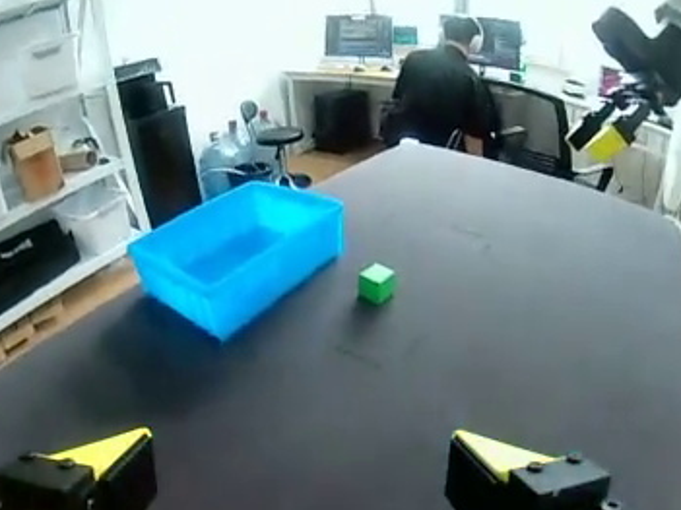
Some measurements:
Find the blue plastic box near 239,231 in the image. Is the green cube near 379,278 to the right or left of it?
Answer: right
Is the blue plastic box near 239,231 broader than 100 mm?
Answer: yep
